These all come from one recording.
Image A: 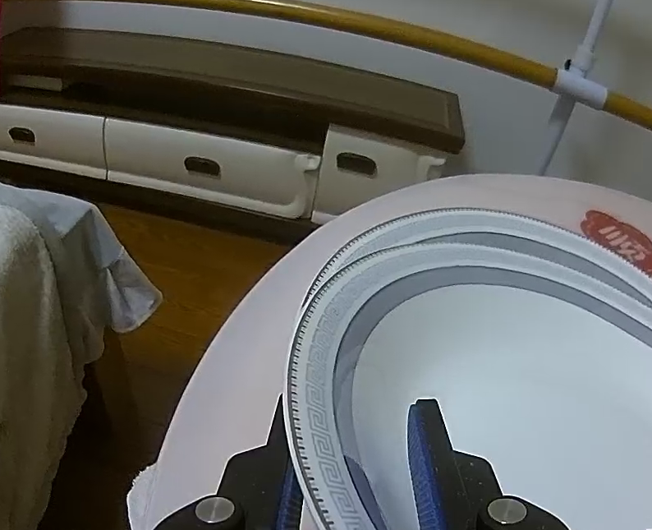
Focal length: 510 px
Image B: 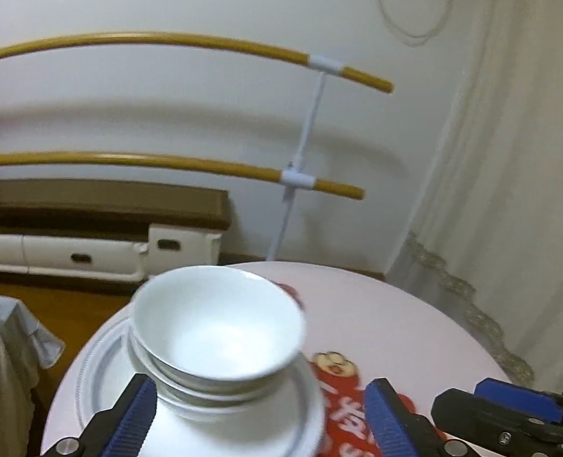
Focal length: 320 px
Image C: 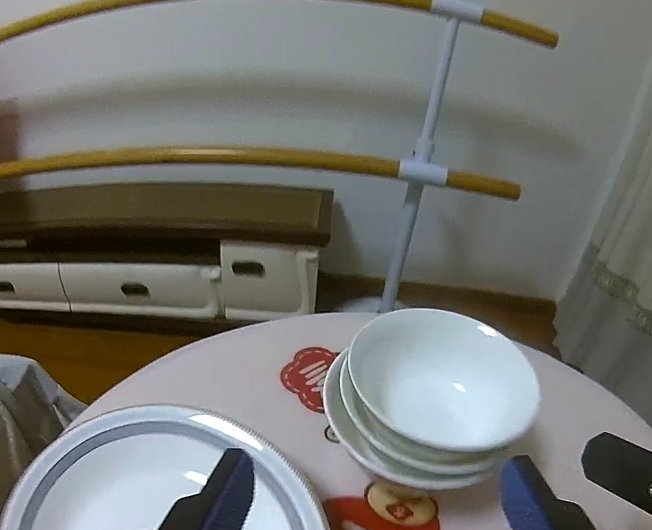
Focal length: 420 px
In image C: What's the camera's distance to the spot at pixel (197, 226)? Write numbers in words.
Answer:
Four feet
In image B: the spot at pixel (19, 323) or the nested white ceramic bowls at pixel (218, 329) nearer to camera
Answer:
The nested white ceramic bowls at pixel (218, 329)
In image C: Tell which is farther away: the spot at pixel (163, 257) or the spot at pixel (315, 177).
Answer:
The spot at pixel (315, 177)
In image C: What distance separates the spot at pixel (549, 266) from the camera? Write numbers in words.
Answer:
Five feet
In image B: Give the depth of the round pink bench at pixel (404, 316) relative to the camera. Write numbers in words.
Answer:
Two feet
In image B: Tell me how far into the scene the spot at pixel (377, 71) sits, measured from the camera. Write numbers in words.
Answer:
Five feet
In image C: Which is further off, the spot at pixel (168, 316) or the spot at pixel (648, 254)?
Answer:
The spot at pixel (168, 316)
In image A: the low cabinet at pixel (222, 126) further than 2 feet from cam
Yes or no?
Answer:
Yes
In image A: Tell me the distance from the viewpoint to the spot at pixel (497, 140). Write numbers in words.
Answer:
Five feet
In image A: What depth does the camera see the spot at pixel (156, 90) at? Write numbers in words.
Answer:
Four feet
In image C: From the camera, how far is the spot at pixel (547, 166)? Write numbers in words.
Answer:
Five feet
